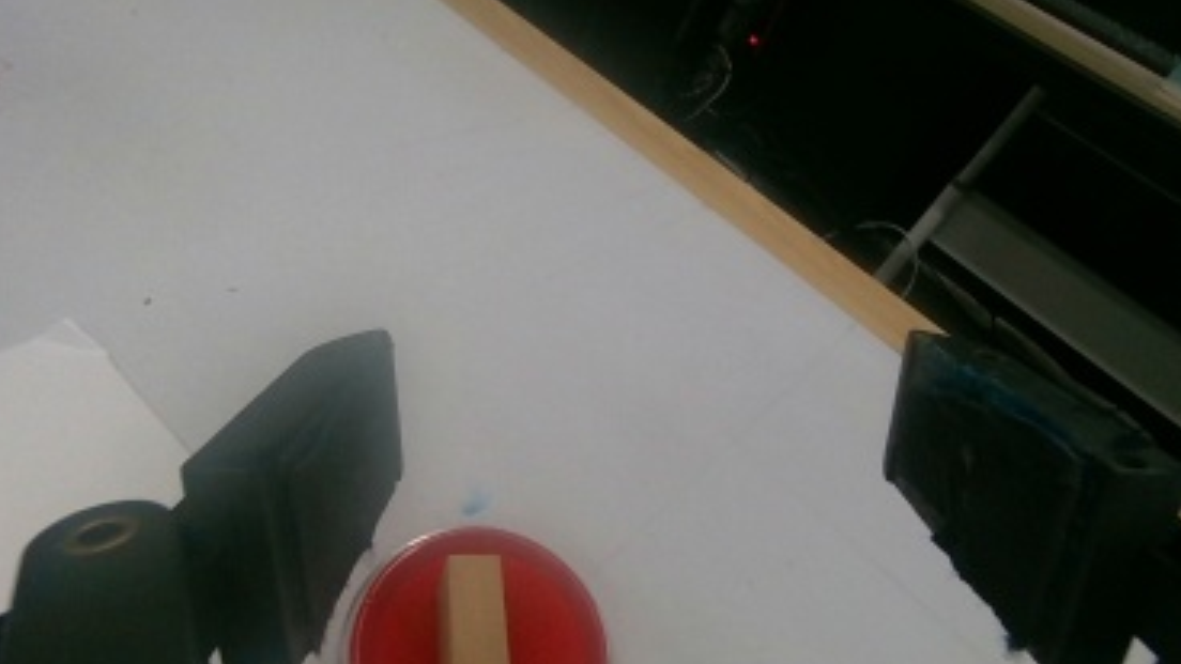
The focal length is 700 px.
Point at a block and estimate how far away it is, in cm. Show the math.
Pixel: (473, 627)
Endpoints: (441, 630), (505, 630)
Apparent span = 505 − 441 = 64 px
Physical span ≈ 1.6 cm
Distance = focal length × physical span ÷ apparent span = 700 × 1.6 ÷ 64 = 17.5 cm
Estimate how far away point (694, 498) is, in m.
0.284
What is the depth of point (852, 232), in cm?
166.8
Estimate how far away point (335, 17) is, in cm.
45.4
